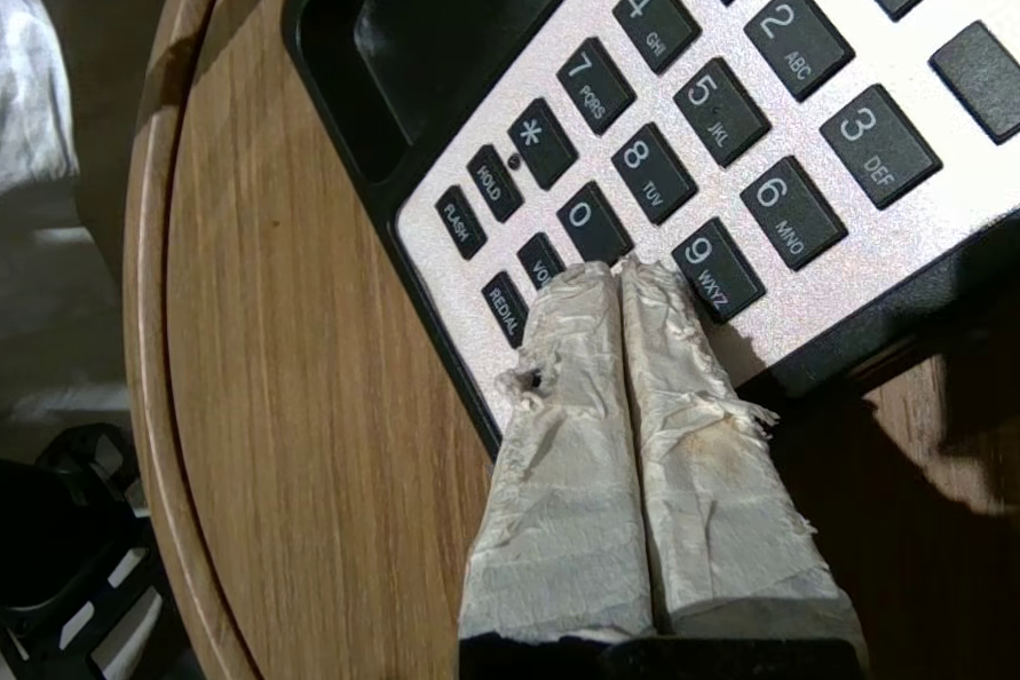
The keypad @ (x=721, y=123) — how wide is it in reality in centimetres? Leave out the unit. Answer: 1
